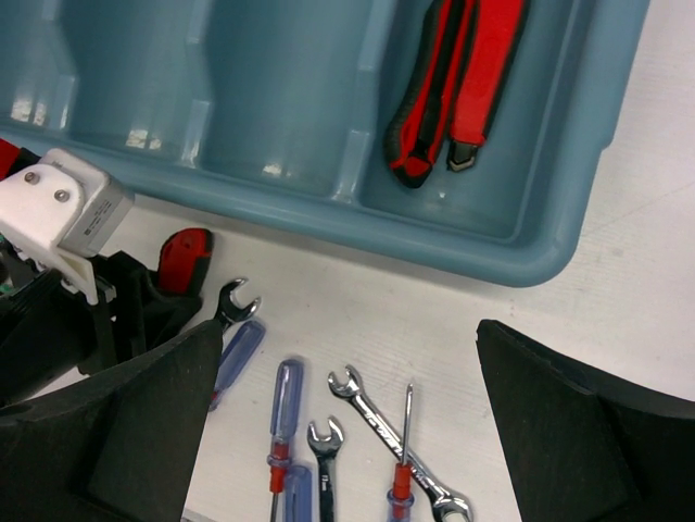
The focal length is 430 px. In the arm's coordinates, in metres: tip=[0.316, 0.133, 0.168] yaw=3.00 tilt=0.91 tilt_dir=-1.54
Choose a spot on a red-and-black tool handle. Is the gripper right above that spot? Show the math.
Red-and-black tool handle: at (501, 16)
Spot straight below the gripper: (400, 306)
Offset right in the image ≈ 0.072 m
Offset up in the image ≈ 0.194 m
Image right, in the arm's axes = (cos(yaw), sin(yaw)) = (cos(3.00), sin(3.00)) = (-0.990, 0.141)
Image up, in the arm's axes = (-sin(yaw), cos(yaw)) = (-0.141, -0.990)
Move = offset right × image right + offset up × image up = 0.072 × (-0.990, 0.141) + 0.194 × (-0.141, -0.990) = (-0.099, -0.182) m
Target = tip + move = (0.316, 0.133) + (-0.099, -0.182) = (0.217, -0.049) m
Distance to move = √((-0.099)² + (-0.182)²) = 0.207 m
Lined up (within 0.02 m)? 0.207 ≥ 0.02, so no
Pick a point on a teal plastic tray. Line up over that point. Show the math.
Teal plastic tray: at (250, 111)
Spot straight below the gripper: (400, 306)
Offset right in the image ≈ -0.111 m
Offset up in the image ≈ 0.150 m
Image right, in the arm's axes = (cos(yaw), sin(yaw)) = (cos(3.00), sin(3.00)) = (-0.990, 0.141)
Image up, in the arm's axes = (-sin(yaw), cos(yaw)) = (-0.141, -0.990)
Move = offset right × image right + offset up × image up = -0.111 × (-0.990, 0.141) + 0.150 × (-0.141, -0.990) = (0.089, -0.164) m
Target = tip + move = (0.316, 0.133) + (0.089, -0.164) = (0.405, -0.031) m
Distance to move = √(0.089² + (-0.164)²) = 0.187 m
Already lined up (within 0.02 m)? 0.187 ≥ 0.02, so no
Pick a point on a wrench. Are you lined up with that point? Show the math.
Wrench: at (447, 502)
Spot straight below the gripper: (400, 306)
Offset right in the image ≈ 0.033 m
Offset up in the image ≈ -0.145 m
Image right, in the arm's axes = (cos(yaw), sin(yaw)) = (cos(3.00), sin(3.00)) = (-0.990, 0.141)
Image up, in the arm's axes = (-sin(yaw), cos(yaw)) = (-0.141, -0.990)
Move = offset right × image right + offset up × image up = 0.033 × (-0.990, 0.141) + (-0.145) × (-0.141, -0.990) = (-0.012, 0.148) m
Target = tip + move = (0.316, 0.133) + (-0.012, 0.148) = (0.304, 0.281) m
Distance to move = √((-0.012)² + 0.148²) = 0.148 m
Lined up (within 0.02 m)? 0.148 ≥ 0.02, so no
